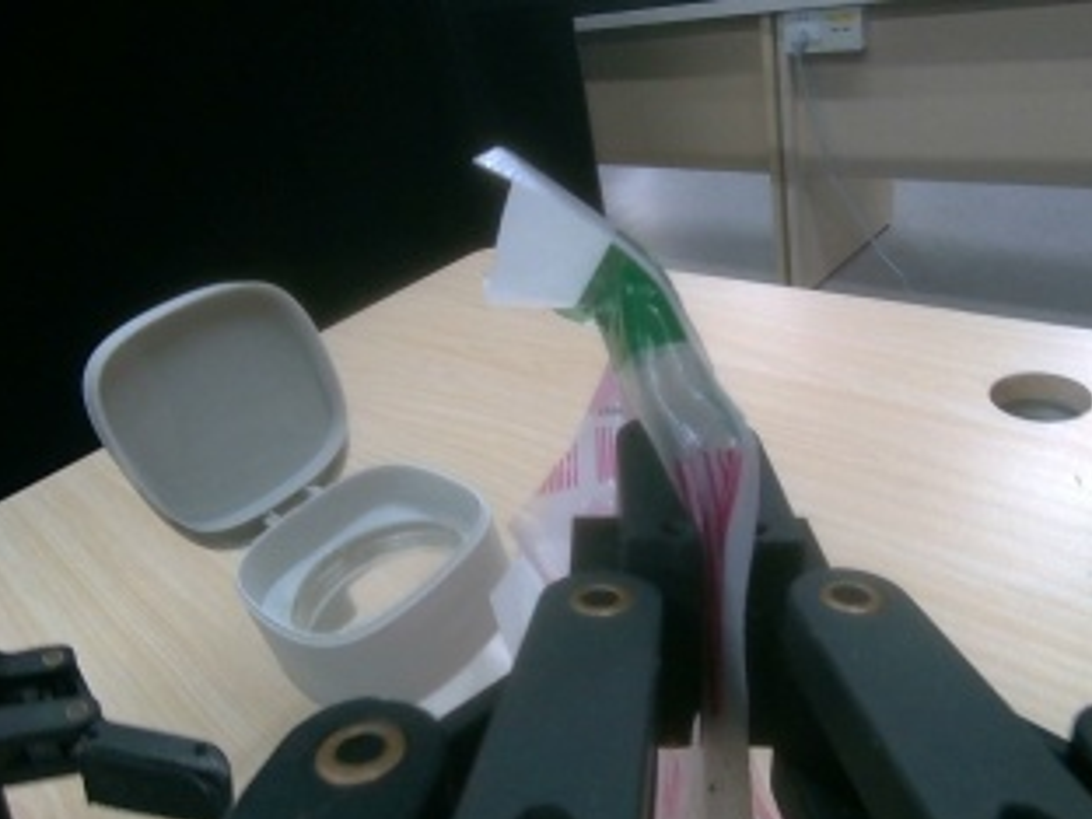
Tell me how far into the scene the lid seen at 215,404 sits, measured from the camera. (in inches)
Somewhere near 9.8 in.
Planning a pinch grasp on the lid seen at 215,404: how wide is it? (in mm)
Best guess: 75 mm.
